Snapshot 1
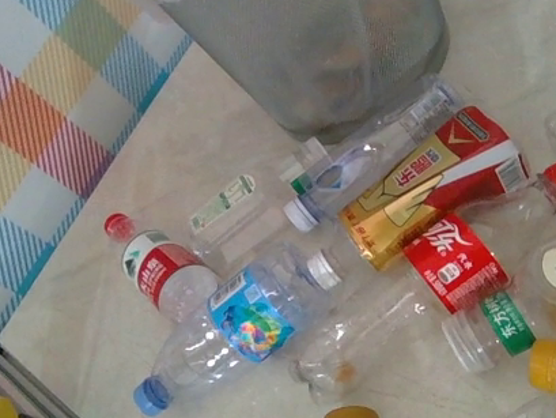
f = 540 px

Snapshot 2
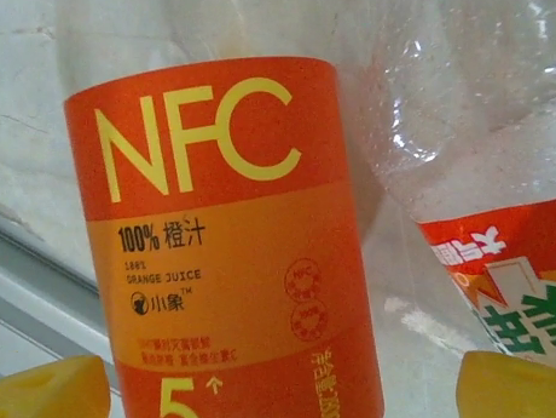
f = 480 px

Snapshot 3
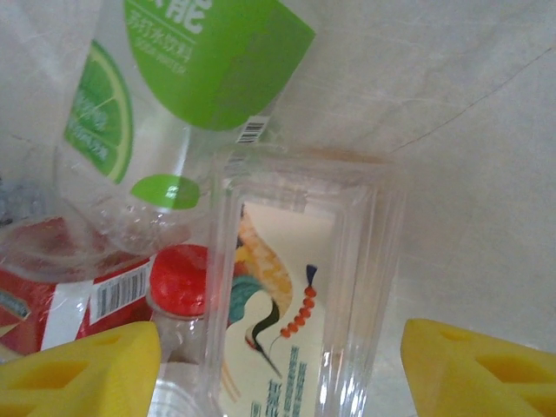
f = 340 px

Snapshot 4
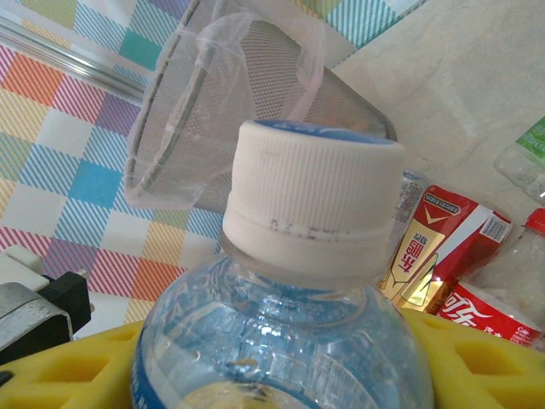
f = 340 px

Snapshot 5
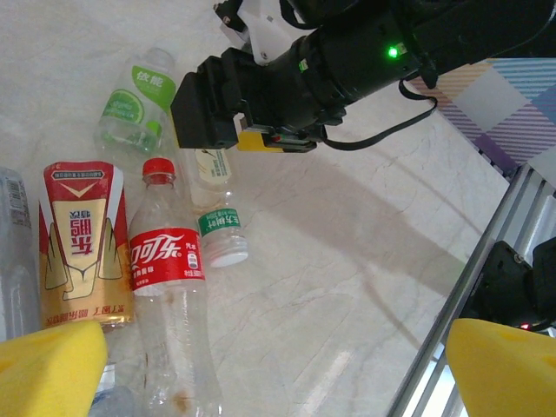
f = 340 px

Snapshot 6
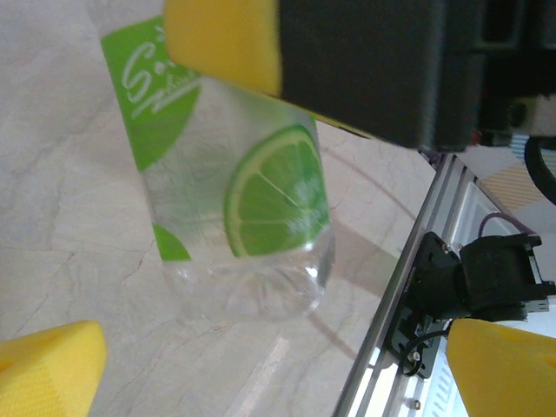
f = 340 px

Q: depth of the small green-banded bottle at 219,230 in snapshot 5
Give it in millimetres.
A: It's roughly 321 mm from the lens.
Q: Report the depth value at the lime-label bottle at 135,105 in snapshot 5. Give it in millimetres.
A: Maybe 332 mm.
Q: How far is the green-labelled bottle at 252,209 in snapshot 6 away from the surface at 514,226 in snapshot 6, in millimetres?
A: ~715 mm
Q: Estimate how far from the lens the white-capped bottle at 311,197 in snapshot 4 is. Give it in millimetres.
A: It's about 58 mm away.
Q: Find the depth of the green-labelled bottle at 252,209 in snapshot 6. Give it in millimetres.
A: Around 104 mm.
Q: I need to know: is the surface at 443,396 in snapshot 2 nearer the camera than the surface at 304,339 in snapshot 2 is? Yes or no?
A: no
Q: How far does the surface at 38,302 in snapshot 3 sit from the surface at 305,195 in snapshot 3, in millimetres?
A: Around 114 mm, point to point.
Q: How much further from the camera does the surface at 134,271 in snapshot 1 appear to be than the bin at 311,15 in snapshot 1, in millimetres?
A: 105 mm.
